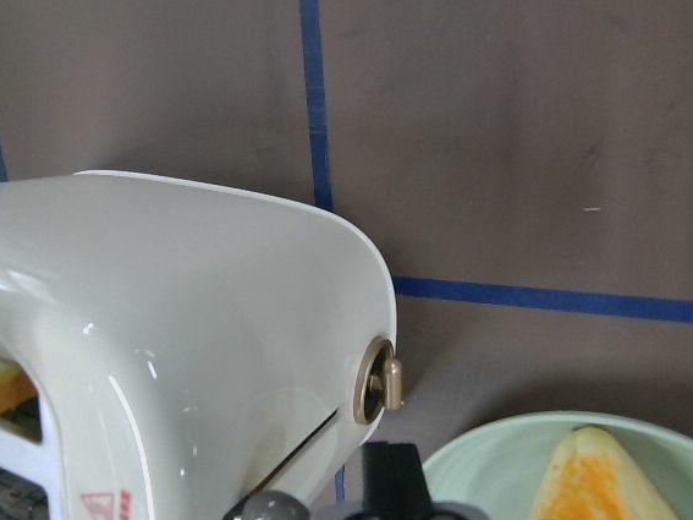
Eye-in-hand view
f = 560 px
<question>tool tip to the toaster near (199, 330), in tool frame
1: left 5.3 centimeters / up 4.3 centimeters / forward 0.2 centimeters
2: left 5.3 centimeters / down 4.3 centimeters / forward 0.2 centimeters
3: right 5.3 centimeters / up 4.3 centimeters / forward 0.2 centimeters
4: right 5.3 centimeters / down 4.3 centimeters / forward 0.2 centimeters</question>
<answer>1</answer>
